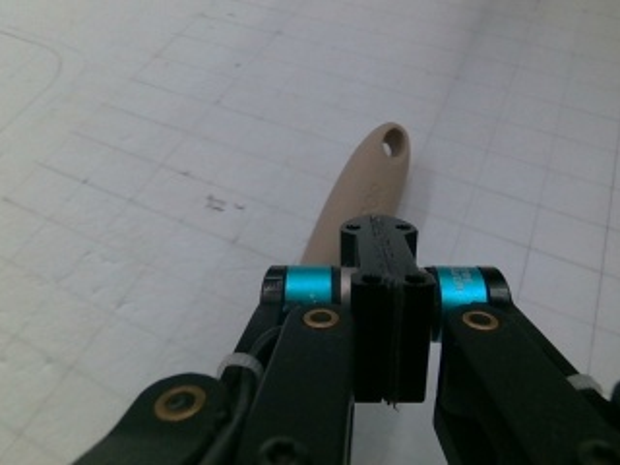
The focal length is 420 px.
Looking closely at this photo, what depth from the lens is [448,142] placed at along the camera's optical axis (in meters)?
0.169

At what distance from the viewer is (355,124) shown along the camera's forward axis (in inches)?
6.99

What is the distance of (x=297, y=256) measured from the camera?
5.69 inches

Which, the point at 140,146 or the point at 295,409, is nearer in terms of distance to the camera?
the point at 295,409

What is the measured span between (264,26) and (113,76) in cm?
8.0

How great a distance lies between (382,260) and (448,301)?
13 mm

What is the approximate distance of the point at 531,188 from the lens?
0.154m

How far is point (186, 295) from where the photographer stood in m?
0.140

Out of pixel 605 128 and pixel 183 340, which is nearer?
pixel 183 340

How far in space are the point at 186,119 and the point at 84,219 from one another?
0.197ft

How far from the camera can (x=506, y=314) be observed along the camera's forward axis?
0.208ft

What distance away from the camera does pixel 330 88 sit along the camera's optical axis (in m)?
0.192

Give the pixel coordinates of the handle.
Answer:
(372, 175)

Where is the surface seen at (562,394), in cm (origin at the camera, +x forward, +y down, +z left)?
(4.8, 1.9, -3.0)

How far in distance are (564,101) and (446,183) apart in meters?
0.075

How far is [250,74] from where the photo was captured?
0.200 meters

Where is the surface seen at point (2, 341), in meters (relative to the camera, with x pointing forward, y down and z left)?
(0.136, 0.034, 0.096)

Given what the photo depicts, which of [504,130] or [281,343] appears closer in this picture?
[281,343]
